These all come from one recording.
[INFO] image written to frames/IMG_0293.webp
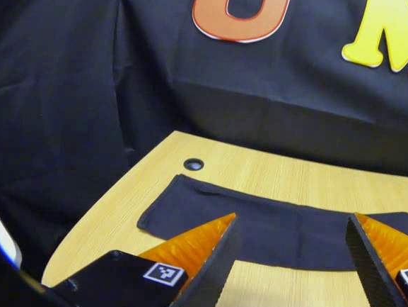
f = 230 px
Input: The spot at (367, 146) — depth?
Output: I'd say 54.4 cm.
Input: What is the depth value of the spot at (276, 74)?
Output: 55.5 cm from the camera.
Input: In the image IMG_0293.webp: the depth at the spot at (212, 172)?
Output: Close to 58.5 cm.
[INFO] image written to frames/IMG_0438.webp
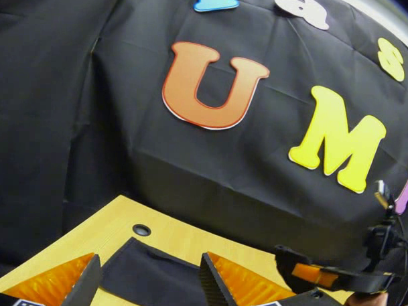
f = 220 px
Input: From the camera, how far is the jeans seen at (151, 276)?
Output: That's 35.0 cm.
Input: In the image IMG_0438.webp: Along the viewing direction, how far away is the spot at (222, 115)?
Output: I'd estimate 65.1 cm.
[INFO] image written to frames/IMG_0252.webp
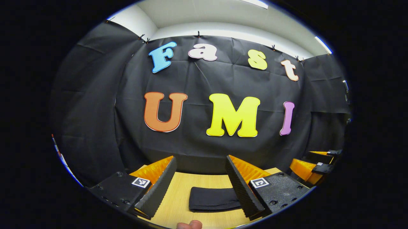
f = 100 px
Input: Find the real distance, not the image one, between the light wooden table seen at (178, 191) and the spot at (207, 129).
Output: They're about 44.2 cm apart.
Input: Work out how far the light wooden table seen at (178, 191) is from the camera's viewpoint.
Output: 38.5 cm.
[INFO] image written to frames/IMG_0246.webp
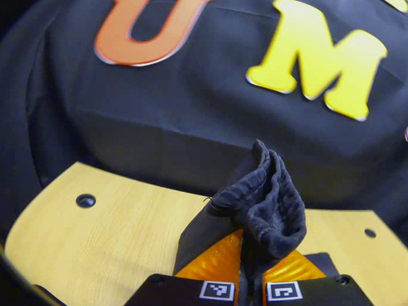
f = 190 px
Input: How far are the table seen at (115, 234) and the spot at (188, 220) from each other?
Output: Estimated: 16.1 cm.
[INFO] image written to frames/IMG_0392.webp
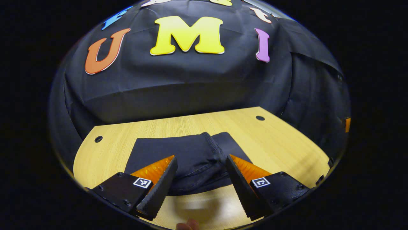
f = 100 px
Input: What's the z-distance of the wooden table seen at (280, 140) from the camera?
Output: That's 38.1 cm.
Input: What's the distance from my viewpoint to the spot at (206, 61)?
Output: 41.2 cm, roughly.
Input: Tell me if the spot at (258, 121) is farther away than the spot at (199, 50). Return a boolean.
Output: True
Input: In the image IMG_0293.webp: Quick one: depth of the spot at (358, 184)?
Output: The depth is 51.6 cm.
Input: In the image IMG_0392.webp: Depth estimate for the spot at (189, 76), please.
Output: Maybe 42.7 cm.
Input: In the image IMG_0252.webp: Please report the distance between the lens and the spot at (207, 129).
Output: Roughly 59.8 cm from the viewpoint.
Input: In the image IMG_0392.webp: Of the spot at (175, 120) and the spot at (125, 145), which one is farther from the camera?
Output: The spot at (175, 120) lies farther out.
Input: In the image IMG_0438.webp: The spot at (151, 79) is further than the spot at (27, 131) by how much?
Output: About 16.2 cm.
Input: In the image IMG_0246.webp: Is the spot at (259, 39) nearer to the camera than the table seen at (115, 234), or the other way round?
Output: The table seen at (115, 234), I think.
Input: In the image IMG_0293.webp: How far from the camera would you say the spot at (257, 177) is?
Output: Roughly 56.5 cm from the viewpoint.
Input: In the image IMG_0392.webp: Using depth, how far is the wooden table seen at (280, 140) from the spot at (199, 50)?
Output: Just about 61.7 cm.
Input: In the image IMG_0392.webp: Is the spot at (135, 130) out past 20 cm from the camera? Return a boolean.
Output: True
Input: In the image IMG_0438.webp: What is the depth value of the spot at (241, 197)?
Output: I'd estimate 66.5 cm.
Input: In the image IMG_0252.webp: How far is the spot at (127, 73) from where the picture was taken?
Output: Looks like 57.0 cm.
